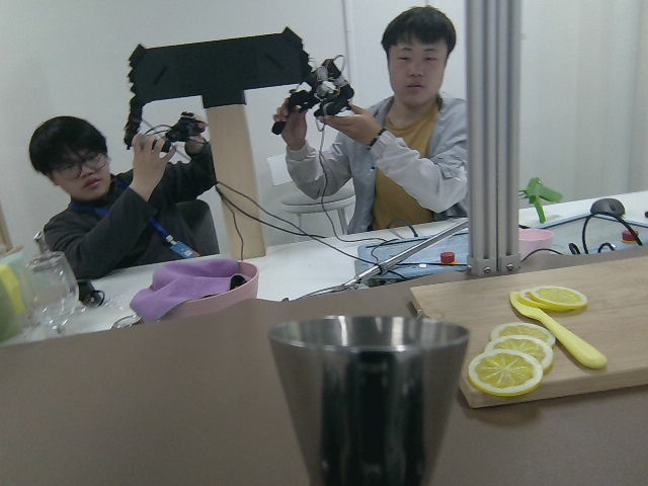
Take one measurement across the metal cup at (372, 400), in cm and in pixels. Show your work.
Physical size ≈ 5.4 cm
Edge pixels: (288, 400), (450, 400)
Size in pixels = 450 - 288 = 162 px
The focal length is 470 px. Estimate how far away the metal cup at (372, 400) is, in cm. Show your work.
Depth = focal length · physical size / size in pixels = 470 · 5.4 / 162 = 15.7 cm
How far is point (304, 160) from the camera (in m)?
1.349
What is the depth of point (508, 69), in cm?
58.3
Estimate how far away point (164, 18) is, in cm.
227.5
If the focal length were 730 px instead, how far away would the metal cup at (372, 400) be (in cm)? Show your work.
Depth = focal length · physical size / size in pixels = 730 · 5.4 / 162 = 24.3 cm
